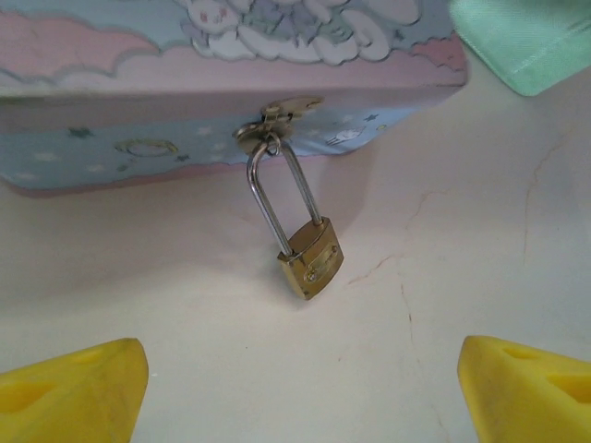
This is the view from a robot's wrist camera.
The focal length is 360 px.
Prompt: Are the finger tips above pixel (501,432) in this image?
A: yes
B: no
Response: A

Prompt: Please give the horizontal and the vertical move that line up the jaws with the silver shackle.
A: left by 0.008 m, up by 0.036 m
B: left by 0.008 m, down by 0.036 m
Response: A

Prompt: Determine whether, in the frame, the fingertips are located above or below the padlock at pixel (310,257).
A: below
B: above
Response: A

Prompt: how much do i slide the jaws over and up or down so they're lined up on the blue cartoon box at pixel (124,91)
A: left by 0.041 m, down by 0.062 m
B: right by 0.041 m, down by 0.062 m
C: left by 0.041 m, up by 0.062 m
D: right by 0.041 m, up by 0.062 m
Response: C

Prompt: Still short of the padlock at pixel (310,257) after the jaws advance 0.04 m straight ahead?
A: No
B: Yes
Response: B

